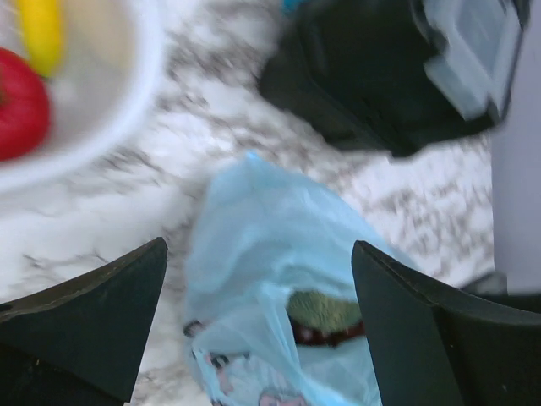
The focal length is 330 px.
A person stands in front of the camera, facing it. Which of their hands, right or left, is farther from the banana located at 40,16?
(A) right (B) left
B
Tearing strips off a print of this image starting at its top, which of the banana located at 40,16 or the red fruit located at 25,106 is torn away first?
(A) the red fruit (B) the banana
B
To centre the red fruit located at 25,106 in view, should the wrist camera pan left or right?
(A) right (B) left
B
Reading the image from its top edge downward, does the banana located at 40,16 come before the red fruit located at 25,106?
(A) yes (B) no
A
